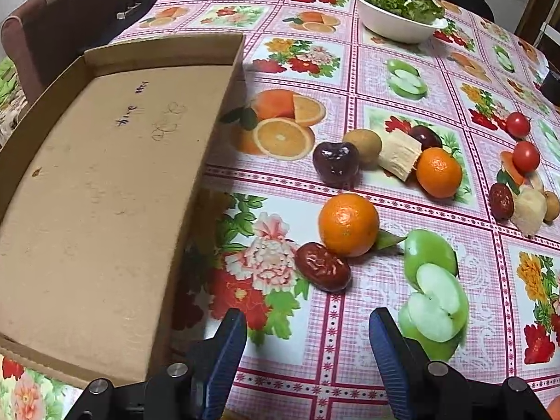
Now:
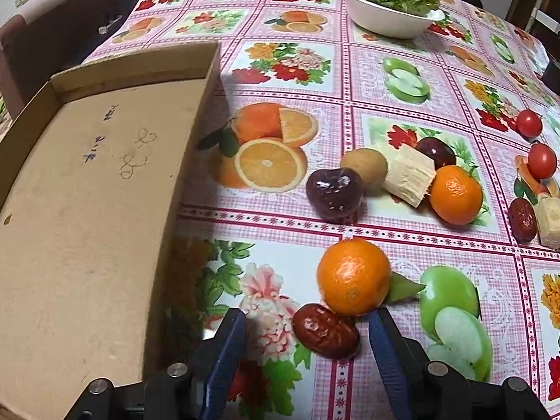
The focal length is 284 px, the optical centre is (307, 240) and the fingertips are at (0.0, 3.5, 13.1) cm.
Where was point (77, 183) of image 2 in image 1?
[109, 144]
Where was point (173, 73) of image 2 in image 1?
[202, 58]
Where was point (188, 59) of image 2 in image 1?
[217, 46]
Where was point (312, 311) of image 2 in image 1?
[312, 247]
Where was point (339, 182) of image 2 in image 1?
[340, 151]
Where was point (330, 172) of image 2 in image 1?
[332, 144]
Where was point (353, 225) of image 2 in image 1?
[350, 190]
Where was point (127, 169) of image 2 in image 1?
[158, 133]
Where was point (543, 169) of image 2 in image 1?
[525, 163]
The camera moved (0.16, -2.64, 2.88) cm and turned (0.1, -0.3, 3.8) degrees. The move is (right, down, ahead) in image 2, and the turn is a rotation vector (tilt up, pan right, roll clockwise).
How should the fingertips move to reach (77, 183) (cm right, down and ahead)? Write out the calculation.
Same point in image 1: (109, 144)
Lens distortion: too large to triangulate
Estimated depth ≈ 15.0 cm
Right of the camera ≈ -16.3 cm
Down from the camera ≈ -4.1 cm
From the fingertips = (right, down, depth) - fingertips = (-16.3, -4.1, 15.0) - (0.0, 3.5, 13.1) = (-16.3, -7.6, 1.9) cm
Would closing now pinch that exact spot? no
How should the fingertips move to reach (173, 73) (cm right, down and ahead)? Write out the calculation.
Same point in image 1: (202, 58)
Lens distortion: too large to triangulate
Estimated depth ≈ 20.6 cm
Right of the camera ≈ -12.2 cm
Down from the camera ≈ -15.2 cm
From the fingertips = (right, down, depth) - fingertips = (-12.2, -15.2, 20.6) - (0.0, 3.5, 13.1) = (-12.2, -18.7, 7.5) cm
Would closing now pinch that exact spot? no
